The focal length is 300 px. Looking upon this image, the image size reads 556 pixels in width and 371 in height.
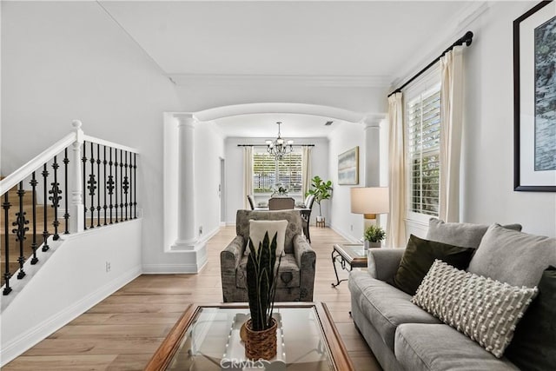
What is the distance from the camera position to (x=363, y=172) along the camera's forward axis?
545cm

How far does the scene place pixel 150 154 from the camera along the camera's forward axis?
13.3 feet

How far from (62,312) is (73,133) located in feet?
5.37

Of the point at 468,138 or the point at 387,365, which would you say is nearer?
the point at 387,365

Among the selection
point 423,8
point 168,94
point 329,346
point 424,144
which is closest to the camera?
point 329,346

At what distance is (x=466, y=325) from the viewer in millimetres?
1414

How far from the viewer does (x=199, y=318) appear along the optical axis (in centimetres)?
183

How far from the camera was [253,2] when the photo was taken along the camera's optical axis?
2451 millimetres

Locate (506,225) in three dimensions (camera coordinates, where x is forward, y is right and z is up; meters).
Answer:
(1.98, 1.51, -0.26)

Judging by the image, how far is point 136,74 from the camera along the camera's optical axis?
4.05 m

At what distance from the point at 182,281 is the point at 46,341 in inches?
61.6

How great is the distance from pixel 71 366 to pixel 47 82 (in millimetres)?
3842

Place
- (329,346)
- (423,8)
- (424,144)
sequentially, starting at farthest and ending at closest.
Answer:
1. (424,144)
2. (423,8)
3. (329,346)

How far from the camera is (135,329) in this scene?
250 cm

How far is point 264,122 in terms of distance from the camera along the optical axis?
683 centimetres

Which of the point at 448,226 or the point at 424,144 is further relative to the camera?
the point at 424,144

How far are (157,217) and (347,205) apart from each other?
3.95 metres

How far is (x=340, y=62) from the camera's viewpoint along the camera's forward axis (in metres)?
3.58

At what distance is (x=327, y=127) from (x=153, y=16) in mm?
5314

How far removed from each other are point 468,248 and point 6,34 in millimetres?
6123

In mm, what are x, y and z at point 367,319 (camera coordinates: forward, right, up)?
(2012, 602, -896)

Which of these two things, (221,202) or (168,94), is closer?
(168,94)

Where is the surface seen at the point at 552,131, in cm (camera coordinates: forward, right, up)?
(175, 160, 31)
